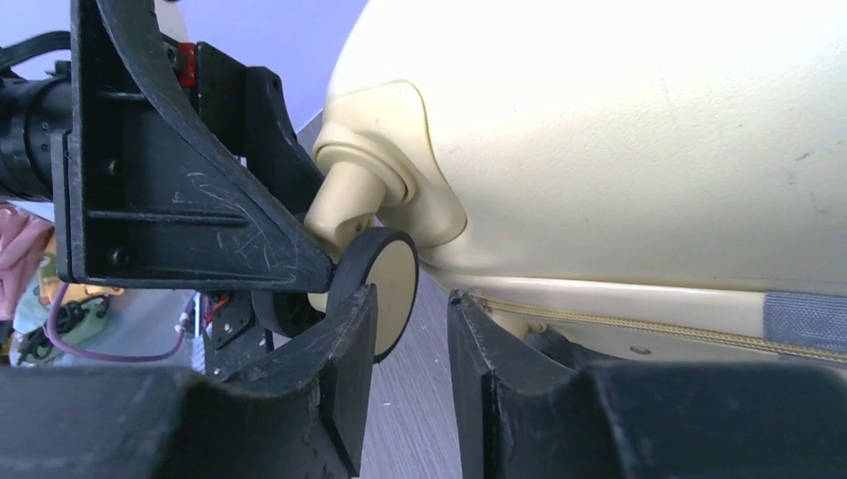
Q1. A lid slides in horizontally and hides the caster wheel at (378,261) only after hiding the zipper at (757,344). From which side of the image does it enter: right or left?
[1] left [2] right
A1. 2

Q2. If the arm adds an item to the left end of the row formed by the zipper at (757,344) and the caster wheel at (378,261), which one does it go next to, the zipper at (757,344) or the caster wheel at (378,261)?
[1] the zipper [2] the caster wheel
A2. 2

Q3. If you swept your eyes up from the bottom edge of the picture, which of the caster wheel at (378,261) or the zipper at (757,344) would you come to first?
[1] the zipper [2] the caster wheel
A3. 1

